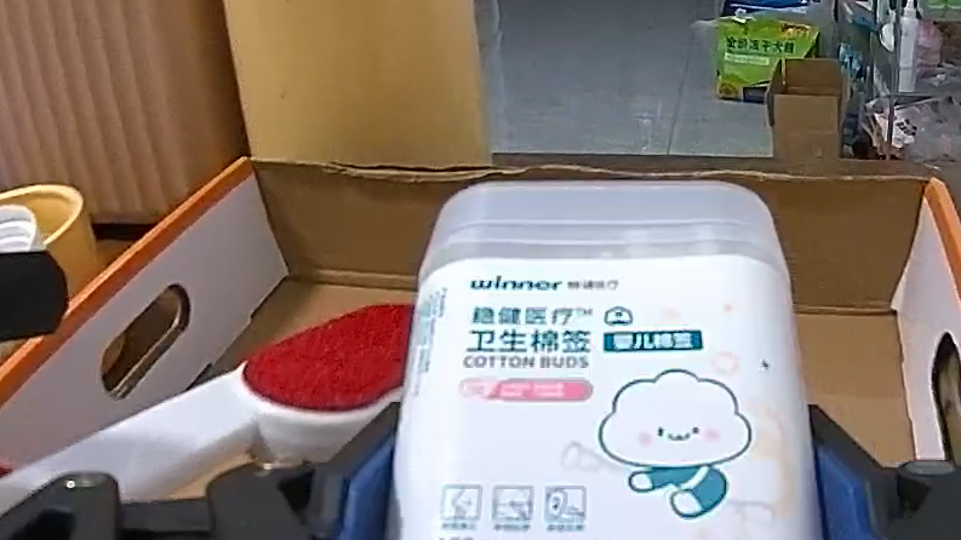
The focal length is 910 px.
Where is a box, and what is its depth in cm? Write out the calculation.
Position in the image: (808, 87)
Opposite edges: (768, 110), (844, 110)
Apparent size = 844 − 768 = 76 px
Real size ≈ 17.6 cm
Depth = focal length × real size ÷ apparent size = 910 × 17.6 ÷ 76 = 210.7 cm
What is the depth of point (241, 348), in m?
0.393
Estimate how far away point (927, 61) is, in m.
1.911
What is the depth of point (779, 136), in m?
2.076
